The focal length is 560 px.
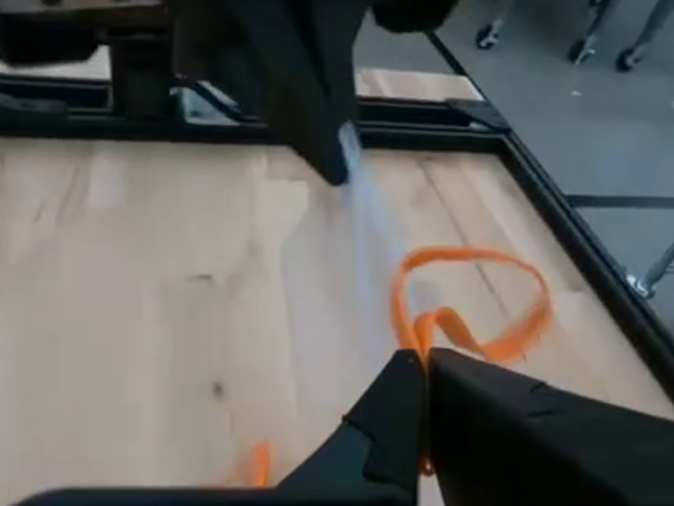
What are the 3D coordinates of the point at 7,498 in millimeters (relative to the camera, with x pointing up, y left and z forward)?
(-121, 162, 275)

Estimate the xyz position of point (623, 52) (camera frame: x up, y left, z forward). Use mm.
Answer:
(1130, -1616, 3087)

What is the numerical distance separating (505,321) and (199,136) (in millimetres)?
320

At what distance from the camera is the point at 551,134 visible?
2302mm

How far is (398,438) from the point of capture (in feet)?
0.219

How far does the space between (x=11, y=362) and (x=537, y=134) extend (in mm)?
2268

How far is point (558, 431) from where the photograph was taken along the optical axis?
60mm

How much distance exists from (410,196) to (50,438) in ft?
1.158

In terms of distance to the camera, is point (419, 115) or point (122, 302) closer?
point (122, 302)

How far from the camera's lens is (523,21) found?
10.860 ft

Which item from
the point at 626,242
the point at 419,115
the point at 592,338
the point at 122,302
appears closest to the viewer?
the point at 122,302

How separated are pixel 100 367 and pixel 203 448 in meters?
0.083

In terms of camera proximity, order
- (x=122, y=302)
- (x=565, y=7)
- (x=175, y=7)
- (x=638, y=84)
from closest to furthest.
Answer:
(x=175, y=7) < (x=122, y=302) < (x=638, y=84) < (x=565, y=7)

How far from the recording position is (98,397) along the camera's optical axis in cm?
32.3

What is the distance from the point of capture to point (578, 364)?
40.4 centimetres

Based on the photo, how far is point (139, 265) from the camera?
40.4 centimetres

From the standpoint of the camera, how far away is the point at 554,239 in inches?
20.44

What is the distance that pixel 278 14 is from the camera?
0.182 metres

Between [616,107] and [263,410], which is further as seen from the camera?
[616,107]

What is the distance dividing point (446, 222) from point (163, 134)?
0.882ft

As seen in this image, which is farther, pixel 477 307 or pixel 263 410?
pixel 477 307

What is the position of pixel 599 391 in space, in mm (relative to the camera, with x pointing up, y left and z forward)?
(-101, -190, 388)

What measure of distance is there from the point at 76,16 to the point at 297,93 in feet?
0.246
